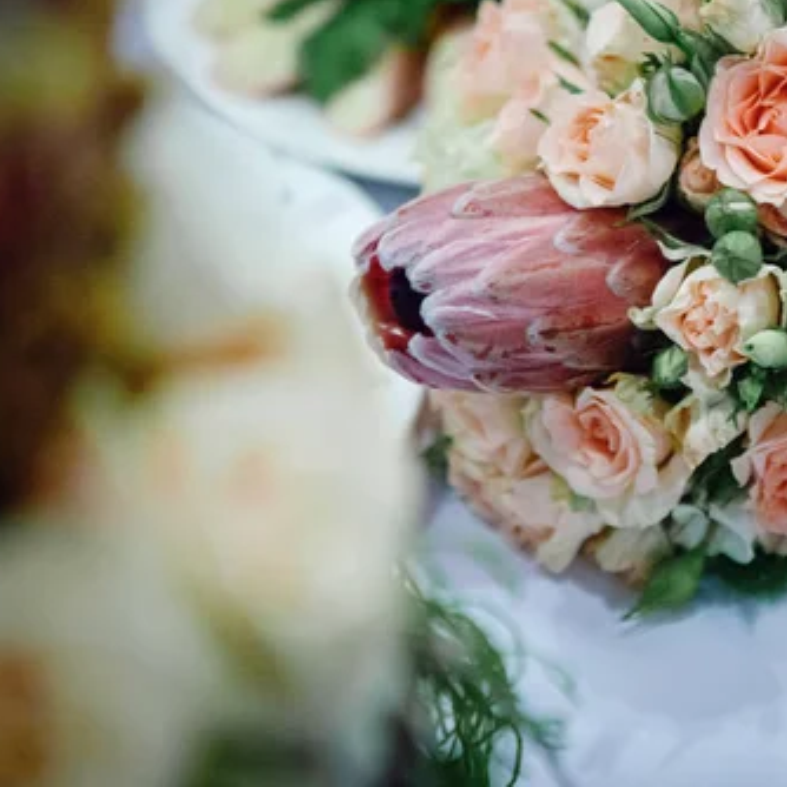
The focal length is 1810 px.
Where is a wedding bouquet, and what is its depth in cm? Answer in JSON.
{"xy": [703, 241], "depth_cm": 59.1}
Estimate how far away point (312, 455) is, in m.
0.387
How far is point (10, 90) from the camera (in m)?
0.335
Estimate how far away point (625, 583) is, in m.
0.654
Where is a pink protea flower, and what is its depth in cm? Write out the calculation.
Pixel: (505, 288)
Opposite edges: (356, 286), (651, 291)
Size in the image = sqrt((651 - 356)^2 + (291 - 286)^2) = 295 px
True size: about 9.3 cm
Distance = focal length * true size / size in the image = 1810 * 9.3 / 295 = 57.1 cm
